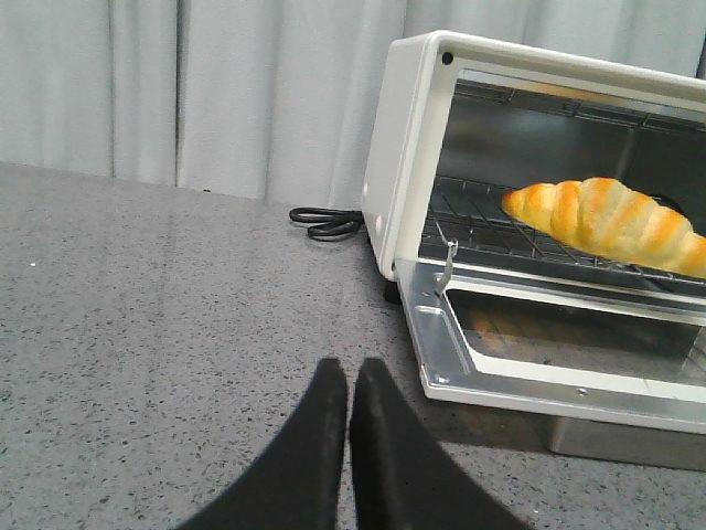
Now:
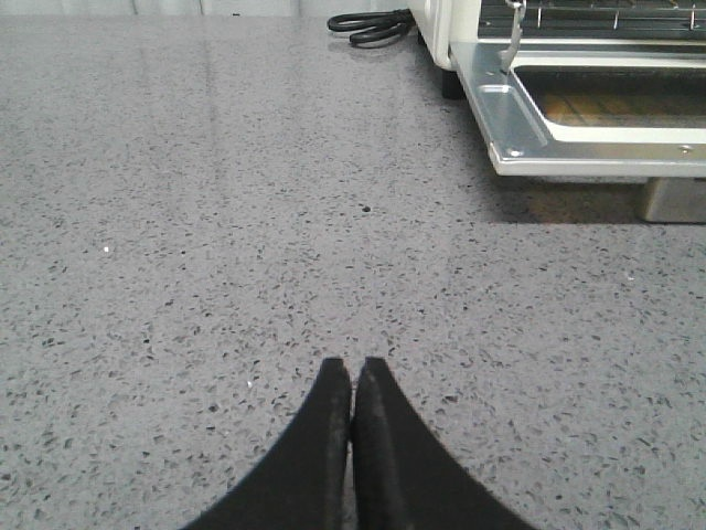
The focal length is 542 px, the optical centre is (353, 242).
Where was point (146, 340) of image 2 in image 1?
out of view
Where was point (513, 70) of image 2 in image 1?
[445, 292]
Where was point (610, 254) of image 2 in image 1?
[519, 483]
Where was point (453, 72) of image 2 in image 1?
[395, 283]
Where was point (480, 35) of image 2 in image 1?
[420, 255]
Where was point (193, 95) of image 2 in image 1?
[157, 269]
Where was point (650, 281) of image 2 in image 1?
[552, 515]
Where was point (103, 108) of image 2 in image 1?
[67, 273]
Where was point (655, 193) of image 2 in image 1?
[558, 428]
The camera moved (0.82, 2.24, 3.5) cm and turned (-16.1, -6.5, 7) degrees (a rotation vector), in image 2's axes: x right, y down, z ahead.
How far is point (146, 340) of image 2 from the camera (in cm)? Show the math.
Match in image 1: out of view, so can't triangulate
Depth ≈ 19.2 cm
